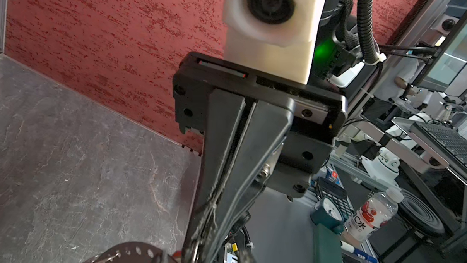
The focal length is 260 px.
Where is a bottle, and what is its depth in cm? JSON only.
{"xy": [379, 208], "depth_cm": 72.8}
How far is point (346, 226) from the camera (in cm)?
78.1
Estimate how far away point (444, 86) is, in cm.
69.0
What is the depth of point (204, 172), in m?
0.127
